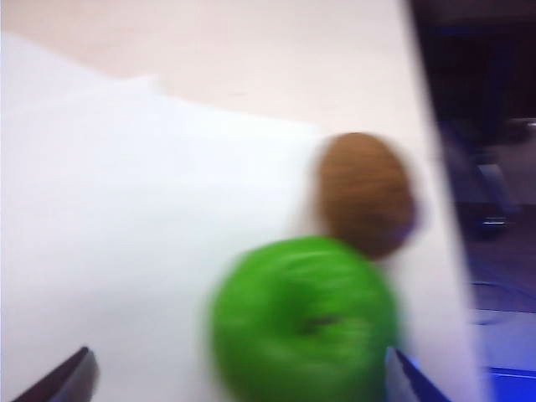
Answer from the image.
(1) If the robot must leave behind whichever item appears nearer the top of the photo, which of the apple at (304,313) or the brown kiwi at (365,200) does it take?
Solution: the apple
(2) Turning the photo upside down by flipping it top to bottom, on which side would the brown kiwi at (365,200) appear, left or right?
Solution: right
